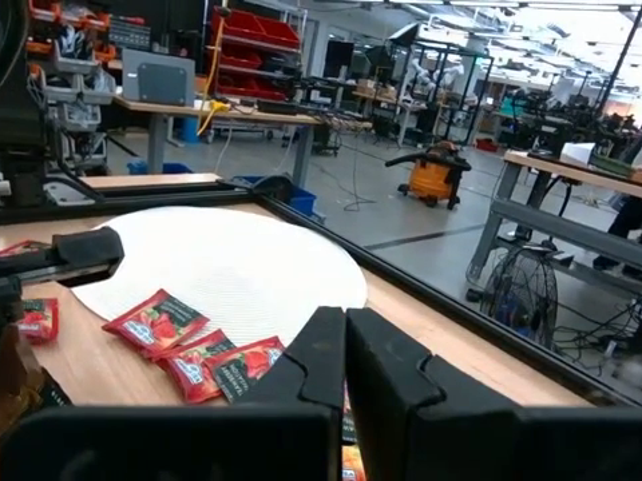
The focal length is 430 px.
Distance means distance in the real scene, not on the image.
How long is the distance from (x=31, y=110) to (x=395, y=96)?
492.6 centimetres

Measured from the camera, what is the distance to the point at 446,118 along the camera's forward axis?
5121mm

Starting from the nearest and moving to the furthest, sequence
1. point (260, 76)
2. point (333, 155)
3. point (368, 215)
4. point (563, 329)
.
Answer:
1. point (563, 329)
2. point (368, 215)
3. point (260, 76)
4. point (333, 155)

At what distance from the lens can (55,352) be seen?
343mm

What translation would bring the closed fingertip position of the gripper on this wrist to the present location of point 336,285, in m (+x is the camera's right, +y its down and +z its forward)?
(0.013, 0.038, 0.437)

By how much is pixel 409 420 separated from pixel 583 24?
5722mm

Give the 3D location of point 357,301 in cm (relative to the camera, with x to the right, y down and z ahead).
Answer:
(4.3, 7.3, 52.0)

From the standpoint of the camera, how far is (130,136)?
378.5 centimetres

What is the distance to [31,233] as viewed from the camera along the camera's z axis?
1.701 ft

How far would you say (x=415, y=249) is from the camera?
10.348 feet

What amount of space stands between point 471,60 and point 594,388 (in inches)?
203.22

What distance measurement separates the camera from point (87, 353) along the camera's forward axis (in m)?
0.351

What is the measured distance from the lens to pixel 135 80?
2106 millimetres

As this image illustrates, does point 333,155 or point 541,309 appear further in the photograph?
point 333,155

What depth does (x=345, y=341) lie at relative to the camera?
0.083 metres

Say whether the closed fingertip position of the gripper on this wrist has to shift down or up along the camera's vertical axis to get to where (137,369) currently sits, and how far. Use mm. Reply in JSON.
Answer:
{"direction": "down", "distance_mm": 87}

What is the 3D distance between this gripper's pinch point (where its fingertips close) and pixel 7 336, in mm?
261

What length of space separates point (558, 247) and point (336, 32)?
367.0 cm

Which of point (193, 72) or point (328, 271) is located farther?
point (193, 72)

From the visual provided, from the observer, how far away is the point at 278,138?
5381 millimetres

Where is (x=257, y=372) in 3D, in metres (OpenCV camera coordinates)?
(-0.054, 0.111, 0.359)

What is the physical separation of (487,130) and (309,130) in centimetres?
266.4

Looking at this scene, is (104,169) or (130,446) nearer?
(130,446)

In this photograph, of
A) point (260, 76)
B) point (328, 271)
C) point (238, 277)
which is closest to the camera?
point (238, 277)

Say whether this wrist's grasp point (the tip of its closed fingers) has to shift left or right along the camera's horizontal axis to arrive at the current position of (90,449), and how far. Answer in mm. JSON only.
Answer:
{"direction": "left", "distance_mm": 24}

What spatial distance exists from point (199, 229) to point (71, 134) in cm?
178.9

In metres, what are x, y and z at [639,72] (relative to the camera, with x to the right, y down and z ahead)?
(3.066, -1.617, 4.259)
